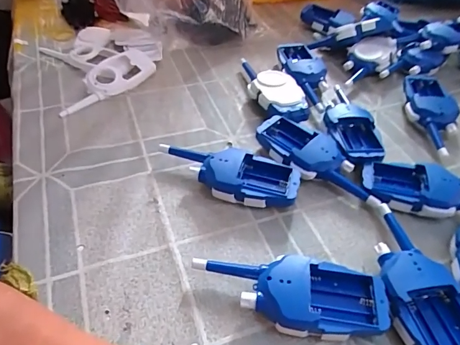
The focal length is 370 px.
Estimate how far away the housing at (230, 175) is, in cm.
42.7
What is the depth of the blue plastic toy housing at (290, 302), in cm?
31.8
